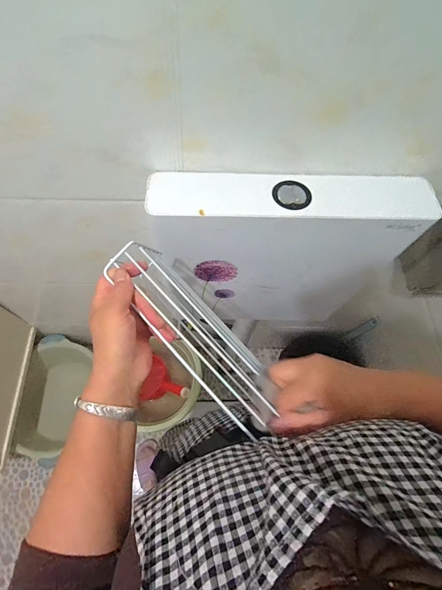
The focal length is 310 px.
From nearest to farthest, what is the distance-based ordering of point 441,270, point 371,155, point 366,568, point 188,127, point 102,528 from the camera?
point 366,568, point 102,528, point 188,127, point 371,155, point 441,270

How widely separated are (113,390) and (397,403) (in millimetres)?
261

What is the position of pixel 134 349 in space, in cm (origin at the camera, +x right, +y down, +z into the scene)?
(-8.5, 5.3, 29.2)

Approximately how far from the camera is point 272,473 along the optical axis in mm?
207

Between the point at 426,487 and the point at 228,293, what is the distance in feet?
1.49

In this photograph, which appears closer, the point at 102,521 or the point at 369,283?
the point at 102,521

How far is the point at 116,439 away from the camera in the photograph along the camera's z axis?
27.4 cm

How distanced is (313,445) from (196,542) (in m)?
0.11

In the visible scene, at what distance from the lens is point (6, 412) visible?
0.87 meters

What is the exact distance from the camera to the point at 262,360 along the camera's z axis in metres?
1.26

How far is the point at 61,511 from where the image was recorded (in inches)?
9.44

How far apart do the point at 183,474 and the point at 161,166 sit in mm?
389

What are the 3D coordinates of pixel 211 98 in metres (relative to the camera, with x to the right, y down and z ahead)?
(-0.013, -0.232, 0.368)

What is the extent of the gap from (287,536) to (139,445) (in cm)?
106.9

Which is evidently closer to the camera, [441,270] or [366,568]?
[366,568]

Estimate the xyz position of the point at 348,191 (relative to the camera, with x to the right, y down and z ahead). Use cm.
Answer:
(18.3, -14.9, 46.4)

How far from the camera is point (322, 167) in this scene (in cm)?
46.3

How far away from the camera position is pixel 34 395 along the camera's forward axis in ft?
3.39

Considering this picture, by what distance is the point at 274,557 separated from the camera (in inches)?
6.35

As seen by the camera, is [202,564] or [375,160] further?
[375,160]

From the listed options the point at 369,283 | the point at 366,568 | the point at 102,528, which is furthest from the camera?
the point at 369,283

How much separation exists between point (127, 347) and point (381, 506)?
0.22 meters

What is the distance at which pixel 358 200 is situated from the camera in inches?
18.27
